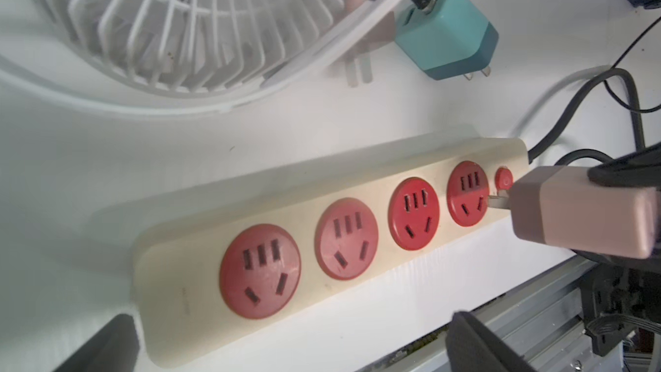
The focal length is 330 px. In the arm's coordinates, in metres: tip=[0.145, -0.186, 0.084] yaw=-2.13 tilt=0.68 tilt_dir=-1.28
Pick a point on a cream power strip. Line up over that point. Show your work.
Cream power strip: at (178, 269)
Where the gripper would land: (237, 270)
Error right in the picture ~ -0.024 m
Error up in the picture ~ 0.004 m
Picture right, in the arm's axes = (cos(yaw), sin(yaw)) = (cos(-2.13), sin(-2.13)) = (-0.531, -0.848)
Picture up, in the arm's axes = (-sin(yaw), cos(yaw)) = (0.848, -0.531)
Move = error right * picture right + error up * picture up = -0.024 * (-0.531, -0.848) + 0.004 * (0.848, -0.531) = (0.016, 0.018) m
Goal = tip + move = (0.145, -0.186) + (0.016, 0.018) = (0.161, -0.168) m
Length of the move = sqrt(0.016**2 + 0.018**2) = 0.024 m
Lined up before moving (within 0.02 m)? 0.024 >= 0.02, so no
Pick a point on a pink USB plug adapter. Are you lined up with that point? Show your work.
Pink USB plug adapter: at (575, 218)
Where the gripper would land: (237, 270)
Error right in the picture ~ 0.126 m
Error up in the picture ~ 0.020 m
Picture right, in the arm's axes = (cos(yaw), sin(yaw)) = (cos(-2.13), sin(-2.13)) = (-0.531, -0.848)
Picture up, in the arm's axes = (-sin(yaw), cos(yaw)) = (0.848, -0.531)
Move = error right * picture right + error up * picture up = 0.126 * (-0.531, -0.848) + 0.020 * (0.848, -0.531) = (-0.050, -0.117) m
Goal = tip + move = (0.145, -0.186) + (-0.050, -0.117) = (0.095, -0.303) m
Length of the move = sqrt((-0.050)**2 + (-0.117)**2) = 0.127 m
Lined up (within 0.02 m)? 0.127 >= 0.02, so no
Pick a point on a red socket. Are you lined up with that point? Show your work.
Red socket: at (467, 192)
Where the gripper would land: (237, 270)
Error right in the picture ~ 0.143 m
Error up in the picture ~ 0.022 m
Picture right, in the arm's axes = (cos(yaw), sin(yaw)) = (cos(-2.13), sin(-2.13)) = (-0.531, -0.848)
Picture up, in the arm's axes = (-sin(yaw), cos(yaw)) = (0.848, -0.531)
Move = error right * picture right + error up * picture up = 0.143 * (-0.531, -0.848) + 0.022 * (0.848, -0.531) = (-0.057, -0.133) m
Goal = tip + move = (0.145, -0.186) + (-0.057, -0.133) = (0.088, -0.319) m
Length of the move = sqrt((-0.057)**2 + (-0.133)**2) = 0.145 m
Lined up (within 0.02 m)? 0.145 >= 0.02, so no
